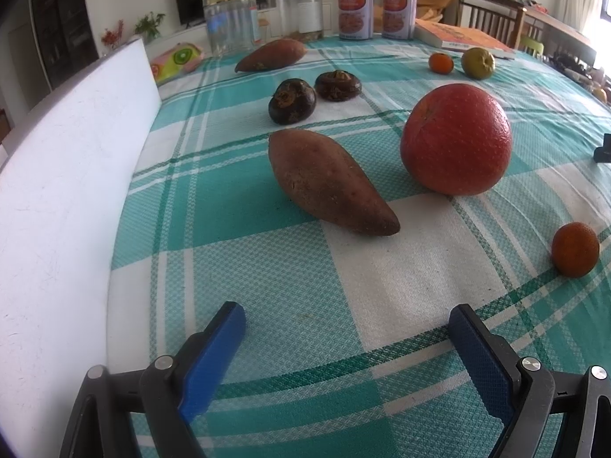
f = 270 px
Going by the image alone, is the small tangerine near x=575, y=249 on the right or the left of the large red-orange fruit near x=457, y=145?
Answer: right
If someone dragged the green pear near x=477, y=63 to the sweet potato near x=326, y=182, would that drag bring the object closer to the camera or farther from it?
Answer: closer
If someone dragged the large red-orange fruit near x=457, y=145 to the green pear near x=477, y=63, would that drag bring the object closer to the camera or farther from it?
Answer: farther
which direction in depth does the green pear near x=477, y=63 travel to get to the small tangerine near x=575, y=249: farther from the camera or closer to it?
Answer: closer
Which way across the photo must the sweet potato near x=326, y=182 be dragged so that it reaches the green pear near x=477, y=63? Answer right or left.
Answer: right
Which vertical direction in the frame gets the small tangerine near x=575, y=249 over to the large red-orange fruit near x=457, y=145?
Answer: up
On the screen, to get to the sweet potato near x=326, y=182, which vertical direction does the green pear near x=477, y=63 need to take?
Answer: down
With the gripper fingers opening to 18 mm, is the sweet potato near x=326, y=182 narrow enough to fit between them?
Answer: No
